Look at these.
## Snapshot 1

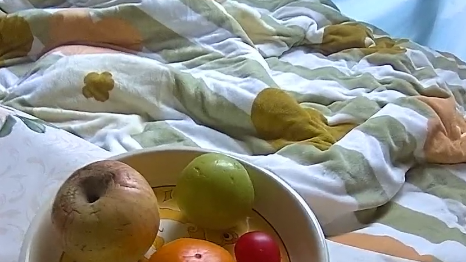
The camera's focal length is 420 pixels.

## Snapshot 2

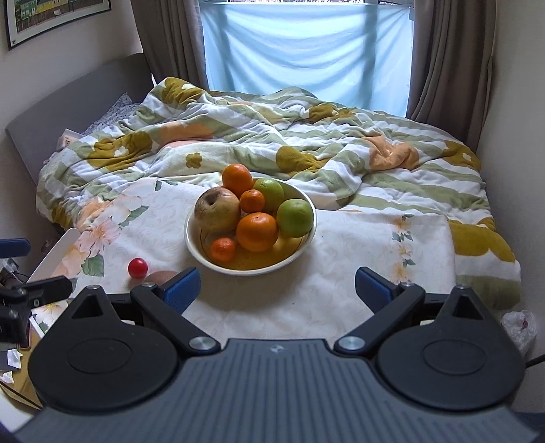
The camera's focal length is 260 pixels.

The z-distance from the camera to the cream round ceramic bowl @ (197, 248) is 34.6cm.
